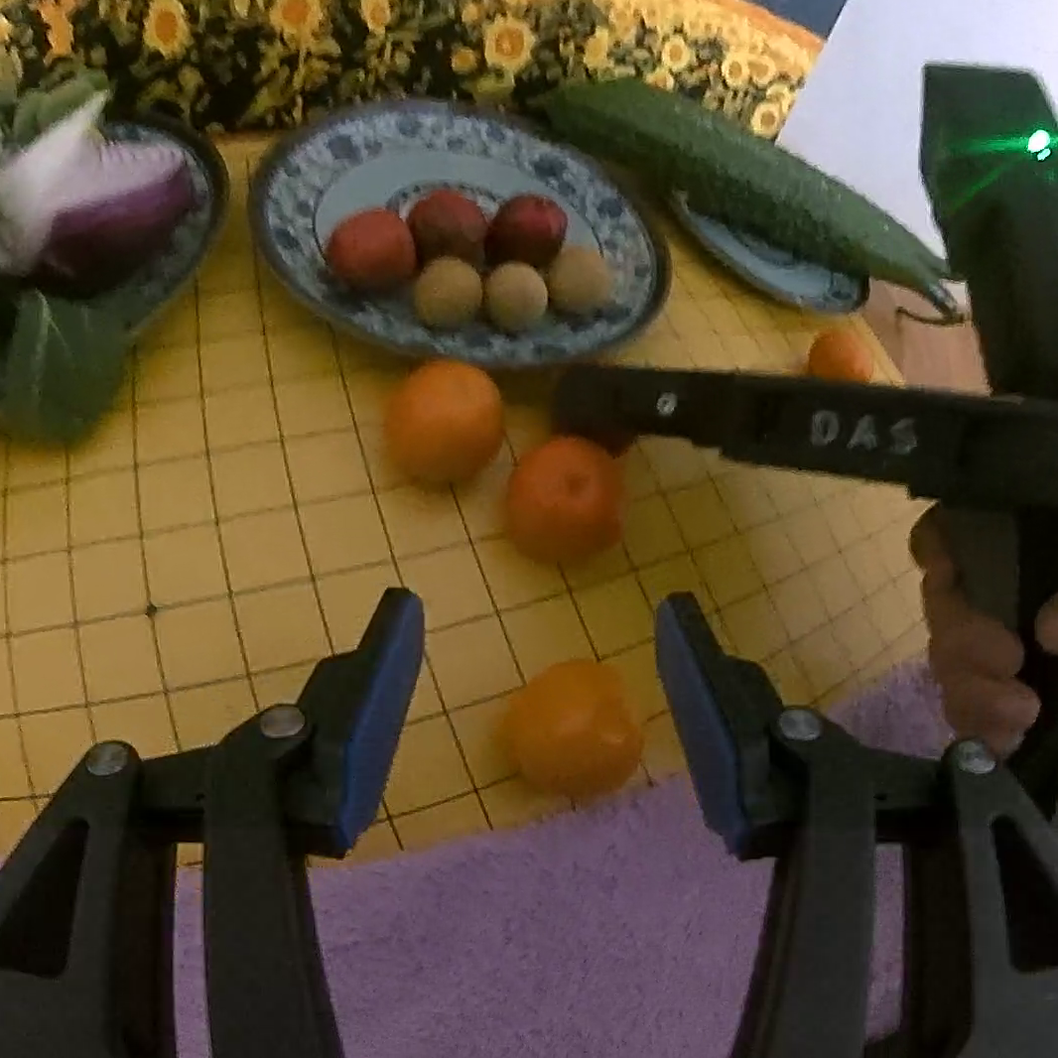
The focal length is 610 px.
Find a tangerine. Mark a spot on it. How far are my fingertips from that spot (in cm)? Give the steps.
Where the fingertips would meet: at (532, 606), depth ≈ 13.1 cm
Tangerine: at (447, 410), depth ≈ 16.2 cm
Ahead = object depth - fingertip depth = 16.2 - 13.1 = 3.1 cm
Right of the fingertips ≈ -2.3 cm
Down from the fingertips ≈ -4.5 cm
Straight-line distance = sqrt(ahead^2 + right^2 + down^2) = sqrt(3.1^2 + (-2.3)^2 + (-4.5)^2) = 5.9 cm
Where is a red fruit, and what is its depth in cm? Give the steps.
Position in the image: (529, 226)
Edges: (489, 227), (565, 234)
Apparent size = sqrt((565 - 489)^2 + (234 - 227)^2) = 76 px
Actual size ≈ 2.8 cm
Depth = focal length * actual size / apparent size = 610 * 2.8 / 76 = 22.5 cm
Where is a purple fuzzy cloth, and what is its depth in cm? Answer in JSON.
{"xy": [600, 934], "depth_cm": 11.8}
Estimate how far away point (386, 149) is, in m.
0.253
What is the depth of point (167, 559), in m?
0.143
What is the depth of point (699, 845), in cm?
13.8
